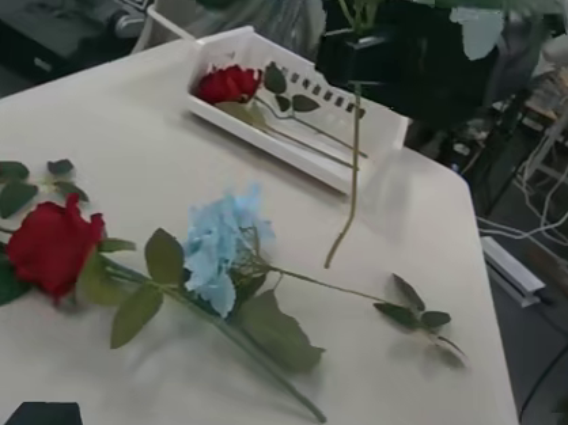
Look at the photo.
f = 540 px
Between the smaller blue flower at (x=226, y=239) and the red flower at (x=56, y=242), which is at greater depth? The smaller blue flower.
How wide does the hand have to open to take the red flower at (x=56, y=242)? Around 2.3 inches.
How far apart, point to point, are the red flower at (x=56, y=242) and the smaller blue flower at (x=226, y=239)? Around 5.8 inches.
